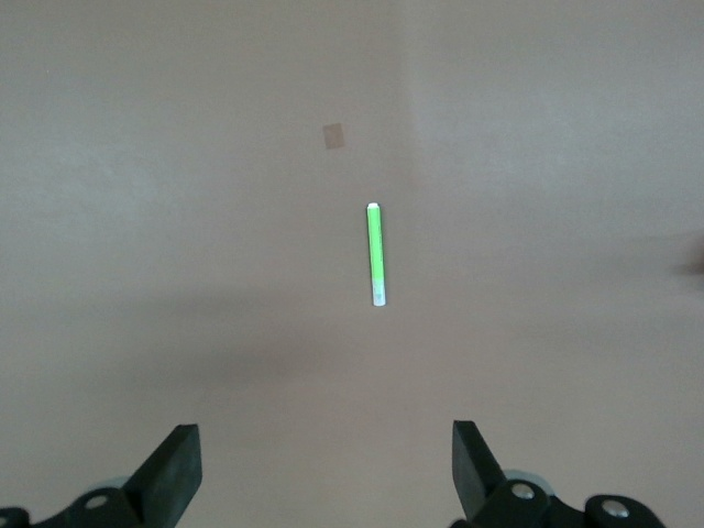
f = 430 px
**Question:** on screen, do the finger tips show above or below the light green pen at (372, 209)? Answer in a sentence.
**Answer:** In the shot, the finger tips are below the light green pen at (372, 209).

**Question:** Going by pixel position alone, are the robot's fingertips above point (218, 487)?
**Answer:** Yes.

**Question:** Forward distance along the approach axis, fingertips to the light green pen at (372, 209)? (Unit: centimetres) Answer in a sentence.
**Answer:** Along the tool axis, the light green pen at (372, 209) sits beyond the tool tip by 39 centimeters.

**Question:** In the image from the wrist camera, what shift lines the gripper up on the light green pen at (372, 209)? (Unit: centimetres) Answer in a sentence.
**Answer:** To line the gripper up with the light green pen at (372, 209), it should move 3 centimeters to the right and 10 centimeters up.

